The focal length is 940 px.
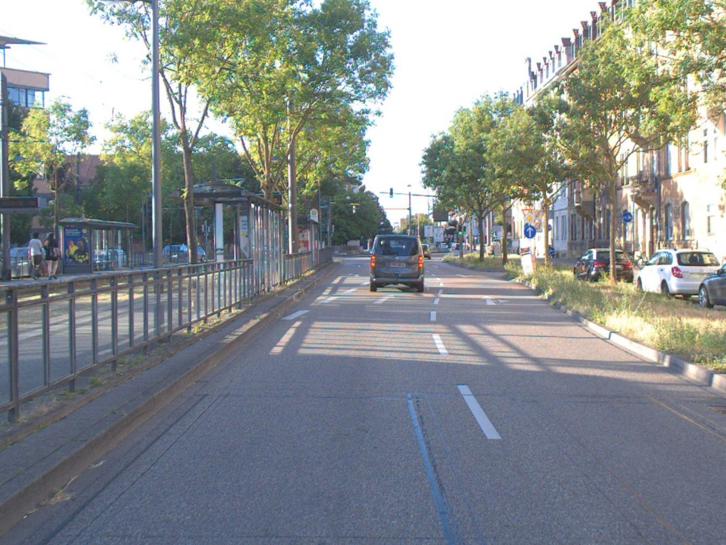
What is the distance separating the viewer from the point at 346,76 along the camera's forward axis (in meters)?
32.0

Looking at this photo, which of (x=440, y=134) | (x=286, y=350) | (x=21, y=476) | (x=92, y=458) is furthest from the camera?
(x=440, y=134)

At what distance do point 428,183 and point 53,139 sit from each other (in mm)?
30692

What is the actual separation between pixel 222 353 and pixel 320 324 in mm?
5383

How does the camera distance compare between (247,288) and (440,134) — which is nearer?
(247,288)

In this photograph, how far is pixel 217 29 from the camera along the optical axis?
1832 centimetres

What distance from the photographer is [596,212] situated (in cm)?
6892

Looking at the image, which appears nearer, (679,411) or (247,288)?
(679,411)

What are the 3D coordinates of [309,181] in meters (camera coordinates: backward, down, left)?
(-56.93, -5.25, 3.23)

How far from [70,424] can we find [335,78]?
79.7ft

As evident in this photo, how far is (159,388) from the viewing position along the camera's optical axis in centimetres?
888

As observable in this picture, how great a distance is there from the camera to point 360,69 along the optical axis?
3119cm

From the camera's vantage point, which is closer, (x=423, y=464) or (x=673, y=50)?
(x=423, y=464)

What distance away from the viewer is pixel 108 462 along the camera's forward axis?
21.5 feet

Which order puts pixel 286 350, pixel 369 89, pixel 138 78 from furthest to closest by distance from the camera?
pixel 369 89, pixel 138 78, pixel 286 350

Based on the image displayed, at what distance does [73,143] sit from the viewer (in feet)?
142

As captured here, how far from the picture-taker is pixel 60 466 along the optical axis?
5.95m

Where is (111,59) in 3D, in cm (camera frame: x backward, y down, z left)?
(-1819, -393, 487)

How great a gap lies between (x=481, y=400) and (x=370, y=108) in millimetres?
24421

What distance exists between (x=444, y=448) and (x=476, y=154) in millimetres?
47555

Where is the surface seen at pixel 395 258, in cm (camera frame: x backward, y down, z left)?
(-3091, -44, -109)

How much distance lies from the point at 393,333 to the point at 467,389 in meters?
6.20

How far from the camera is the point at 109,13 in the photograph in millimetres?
17987
